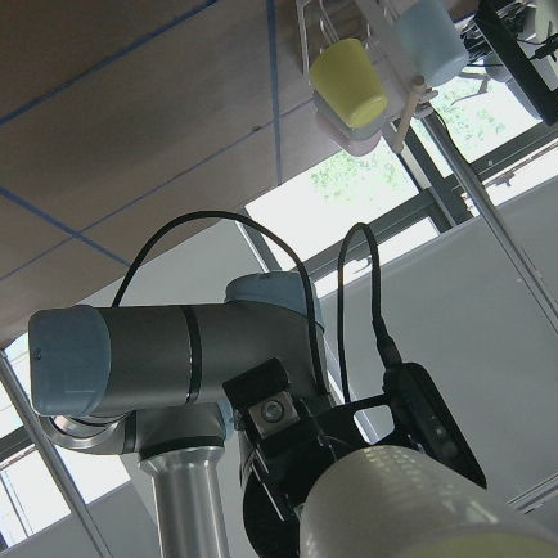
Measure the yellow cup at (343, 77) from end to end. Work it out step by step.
Physical span ≈ 10.1 cm
Endpoints: (328, 48), (368, 124)
Span in pixels = √((368 - 328)² + (124 - 48)²) = 86 px
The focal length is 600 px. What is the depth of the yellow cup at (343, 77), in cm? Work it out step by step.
Distance from the camera = focal length · physical span / span in pixels = 600 · 10.1 / 86 = 70.5 cm
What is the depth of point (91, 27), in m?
0.565
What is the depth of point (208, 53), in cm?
71.8
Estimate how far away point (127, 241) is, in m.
1.197
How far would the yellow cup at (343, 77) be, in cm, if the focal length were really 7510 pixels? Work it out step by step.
Distance from the camera = focal length · physical span / span in pixels = 7510 · 10.1 / 86 = 882.0 cm
